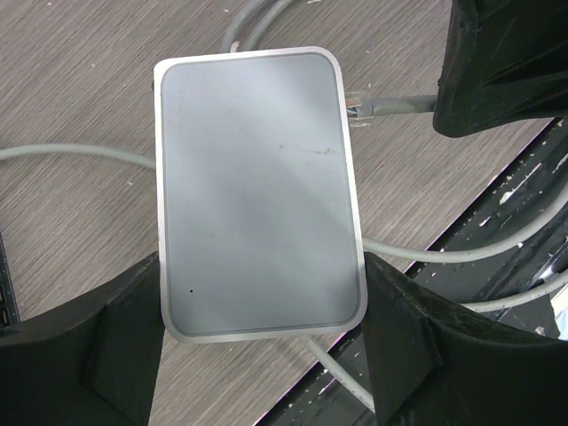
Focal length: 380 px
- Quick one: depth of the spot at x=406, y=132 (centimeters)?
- ~26.5 centimetres
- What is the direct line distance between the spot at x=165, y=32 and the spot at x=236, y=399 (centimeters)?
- ~25.3 centimetres
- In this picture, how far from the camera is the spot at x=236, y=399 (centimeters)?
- ~25.1 centimetres
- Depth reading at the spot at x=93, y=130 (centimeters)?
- ~25.4 centimetres
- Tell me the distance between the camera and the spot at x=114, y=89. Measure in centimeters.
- ~25.6 centimetres
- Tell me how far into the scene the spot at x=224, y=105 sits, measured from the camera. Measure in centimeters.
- ~14.0 centimetres
